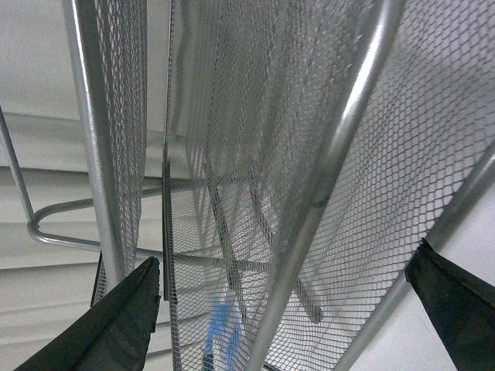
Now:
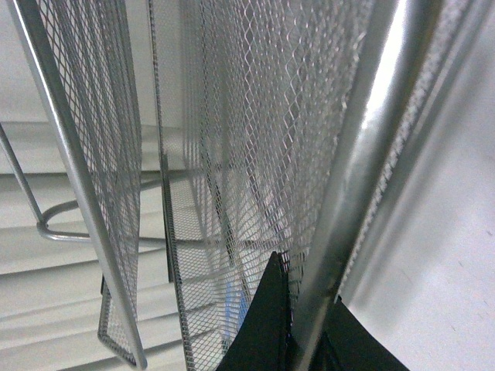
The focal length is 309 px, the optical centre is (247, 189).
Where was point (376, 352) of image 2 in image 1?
on the gripper
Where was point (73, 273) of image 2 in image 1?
[58, 275]
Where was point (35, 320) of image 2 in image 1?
[11, 321]
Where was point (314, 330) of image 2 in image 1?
on the gripper
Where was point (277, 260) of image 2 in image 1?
on the gripper
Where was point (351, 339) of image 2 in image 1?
on the gripper
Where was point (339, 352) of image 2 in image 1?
on the gripper
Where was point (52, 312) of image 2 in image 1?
[31, 314]
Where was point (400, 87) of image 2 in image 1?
moved
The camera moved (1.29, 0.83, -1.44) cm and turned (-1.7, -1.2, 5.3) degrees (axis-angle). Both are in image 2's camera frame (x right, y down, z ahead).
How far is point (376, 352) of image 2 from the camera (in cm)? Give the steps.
Same point in image 1: it moves with the camera, so can't triangulate
Estimated depth ≈ 6.1 cm
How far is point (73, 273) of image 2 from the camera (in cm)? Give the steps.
Same point in image 1: (58, 275)
Lens distortion: small
Without the rotation = (58, 275) rotated by (1.7, 1.2, -5.3) degrees = (76, 281)
Shift in y = 281 - 273 = 8 px, too small to triangulate
Estimated depth ≈ 49.6 cm
